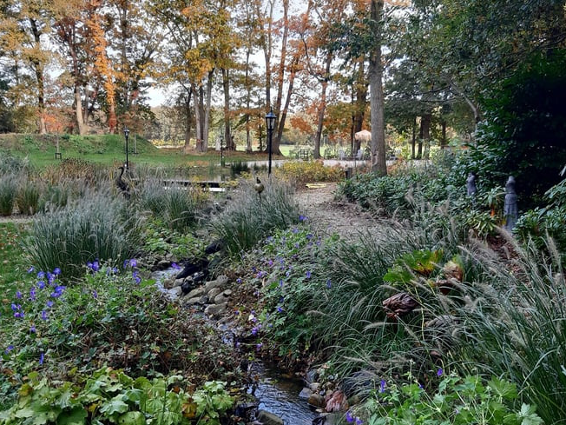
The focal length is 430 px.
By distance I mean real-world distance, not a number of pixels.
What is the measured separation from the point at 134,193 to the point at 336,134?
27463mm

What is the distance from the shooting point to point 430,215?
3.33 m

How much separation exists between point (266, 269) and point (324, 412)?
5.63ft

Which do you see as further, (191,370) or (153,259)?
(153,259)

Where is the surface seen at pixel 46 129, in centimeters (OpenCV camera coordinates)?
(-1506, -525, 2767)

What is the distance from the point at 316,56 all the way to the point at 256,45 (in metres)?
5.81

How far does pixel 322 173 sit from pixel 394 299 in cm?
1261

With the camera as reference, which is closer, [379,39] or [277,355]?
[277,355]

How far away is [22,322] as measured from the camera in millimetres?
2559

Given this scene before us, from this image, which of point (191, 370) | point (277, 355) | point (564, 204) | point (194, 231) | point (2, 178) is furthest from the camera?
point (2, 178)

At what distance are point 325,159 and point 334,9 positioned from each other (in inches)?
394

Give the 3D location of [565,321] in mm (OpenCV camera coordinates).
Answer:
(1036, 398, 1588)

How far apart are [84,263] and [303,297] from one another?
7.40ft

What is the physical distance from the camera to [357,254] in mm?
3034

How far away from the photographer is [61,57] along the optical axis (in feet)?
79.4

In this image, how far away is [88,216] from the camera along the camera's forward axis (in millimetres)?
4463

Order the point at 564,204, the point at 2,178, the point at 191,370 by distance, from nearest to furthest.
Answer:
the point at 191,370, the point at 564,204, the point at 2,178

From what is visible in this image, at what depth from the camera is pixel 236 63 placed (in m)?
27.2

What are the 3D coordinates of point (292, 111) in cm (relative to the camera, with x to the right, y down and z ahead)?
(59, -648, 2792)

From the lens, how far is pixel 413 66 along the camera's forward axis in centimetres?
791

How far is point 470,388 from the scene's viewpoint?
1.51m

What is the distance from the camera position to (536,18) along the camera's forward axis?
14.9ft

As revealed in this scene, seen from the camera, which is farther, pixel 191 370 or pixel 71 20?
pixel 71 20
